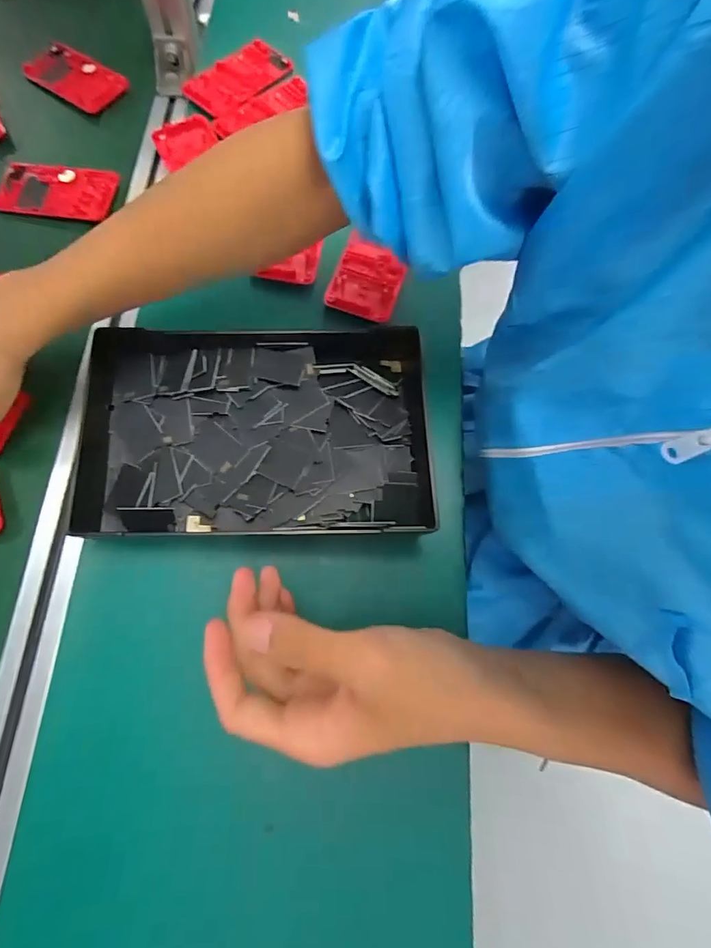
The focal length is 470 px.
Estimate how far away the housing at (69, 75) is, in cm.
52.8
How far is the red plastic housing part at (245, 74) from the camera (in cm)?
51.8
